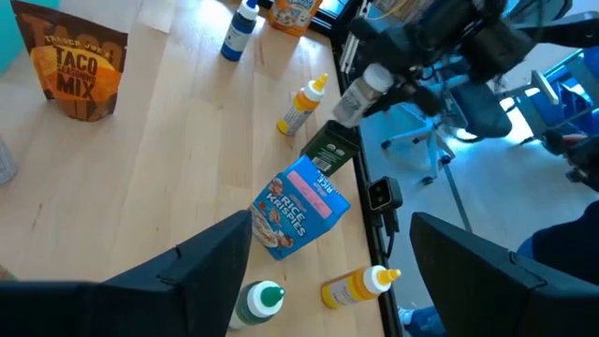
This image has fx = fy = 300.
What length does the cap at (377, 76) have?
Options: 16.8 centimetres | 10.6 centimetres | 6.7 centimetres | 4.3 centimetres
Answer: 4.3 centimetres
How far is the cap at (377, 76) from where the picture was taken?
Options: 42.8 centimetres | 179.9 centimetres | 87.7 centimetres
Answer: 42.8 centimetres
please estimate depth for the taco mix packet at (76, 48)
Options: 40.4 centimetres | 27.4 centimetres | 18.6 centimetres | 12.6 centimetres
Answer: 27.4 centimetres
